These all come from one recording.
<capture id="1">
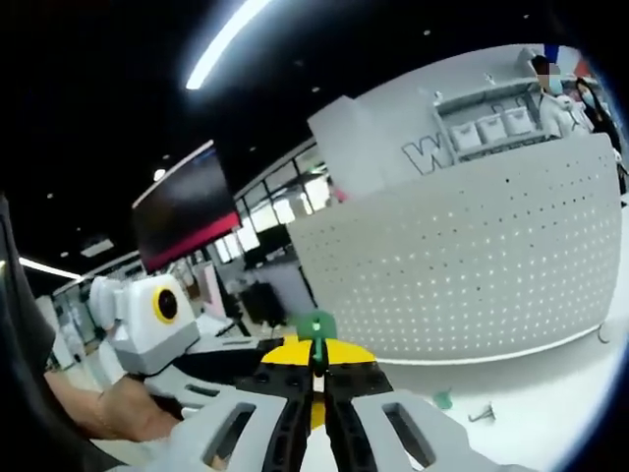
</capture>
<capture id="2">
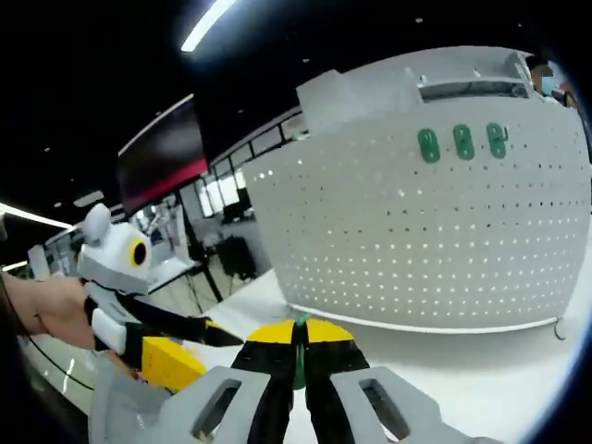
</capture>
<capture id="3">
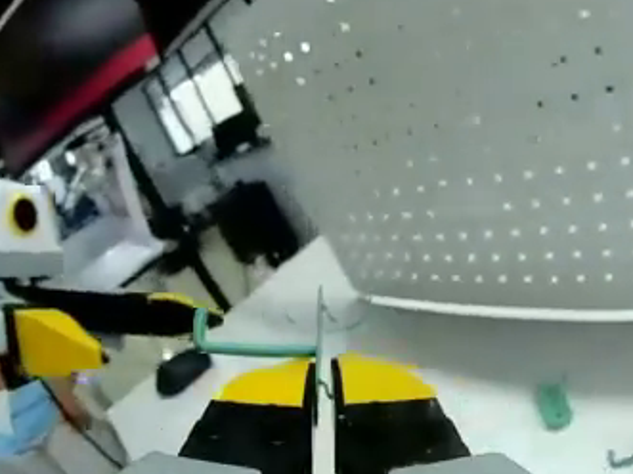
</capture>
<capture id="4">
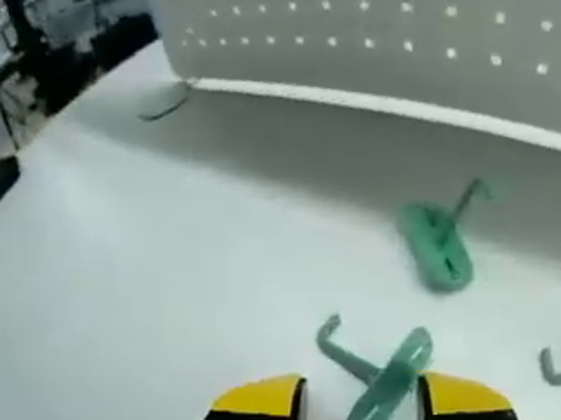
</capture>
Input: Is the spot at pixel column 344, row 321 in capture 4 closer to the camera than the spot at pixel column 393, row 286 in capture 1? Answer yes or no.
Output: yes
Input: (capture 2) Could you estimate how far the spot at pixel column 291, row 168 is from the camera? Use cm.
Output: 33.4
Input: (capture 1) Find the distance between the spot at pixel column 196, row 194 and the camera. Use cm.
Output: 63.4
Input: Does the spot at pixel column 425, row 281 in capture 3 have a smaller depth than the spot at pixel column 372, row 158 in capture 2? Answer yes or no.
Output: no
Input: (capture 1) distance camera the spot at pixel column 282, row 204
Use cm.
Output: 445.1
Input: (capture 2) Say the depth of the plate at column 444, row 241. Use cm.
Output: 21.9
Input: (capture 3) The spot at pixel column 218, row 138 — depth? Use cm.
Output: 300.6
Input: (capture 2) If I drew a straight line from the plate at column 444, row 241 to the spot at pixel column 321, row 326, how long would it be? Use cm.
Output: 22.8
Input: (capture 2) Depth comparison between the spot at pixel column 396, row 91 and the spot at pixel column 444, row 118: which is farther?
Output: spot at pixel column 396, row 91
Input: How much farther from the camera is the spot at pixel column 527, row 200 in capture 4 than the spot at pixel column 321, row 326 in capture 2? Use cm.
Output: 5.4
